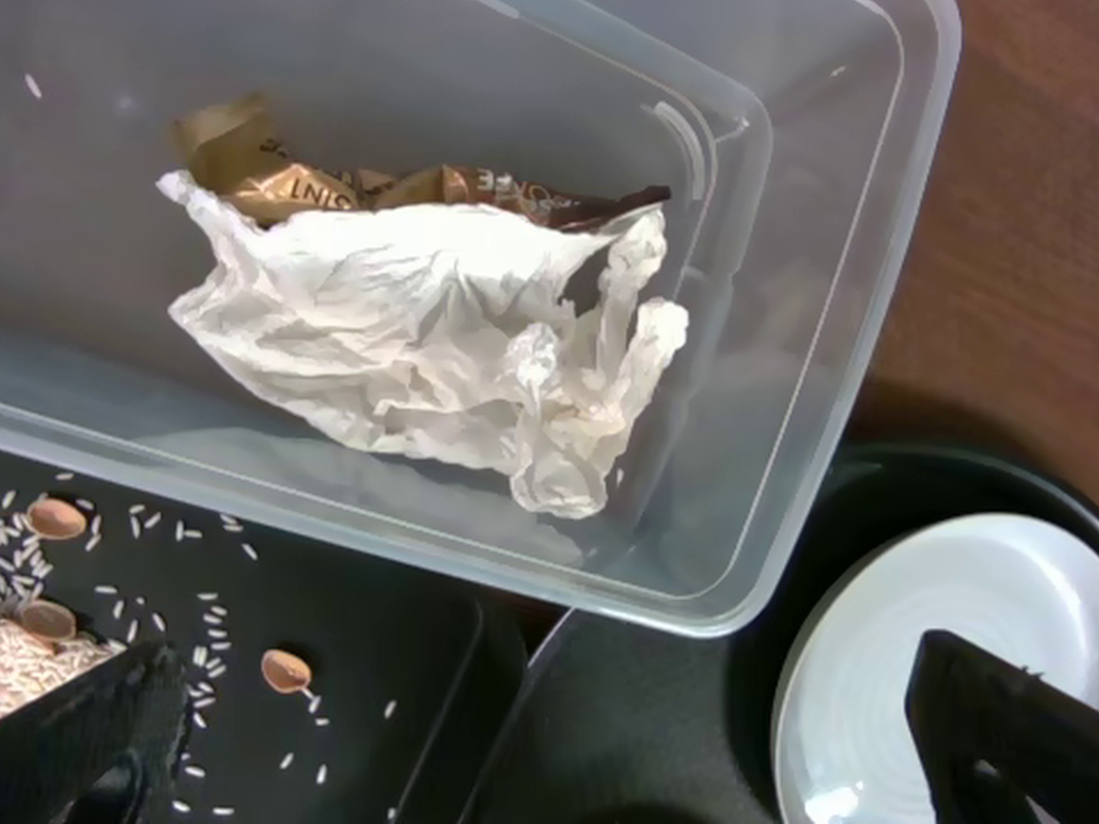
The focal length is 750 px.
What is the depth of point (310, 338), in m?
0.244
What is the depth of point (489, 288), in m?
0.250
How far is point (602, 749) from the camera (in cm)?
30.4
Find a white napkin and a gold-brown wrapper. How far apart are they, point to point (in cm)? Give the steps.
White napkin: pixel (427, 343), depth: about 24.6 cm
Gold-brown wrapper: pixel (359, 187), depth: about 23.2 cm
Gap across the image: about 5.1 cm
Depth gap = 24.6 - 23.2 = 1.4 cm
Distance = sqrt(gap across the image^2 + depth gap^2) = sqrt(5.1^2 + 1.4^2) = 5.3 cm
